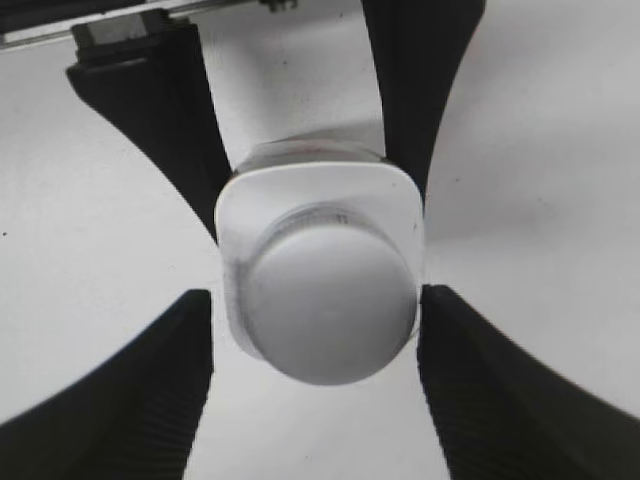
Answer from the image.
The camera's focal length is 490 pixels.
Expressed in the hand's own frame, the displacement to the cap at (330,310) is 0.2cm to the right, 1.6cm up and 1.7cm back.
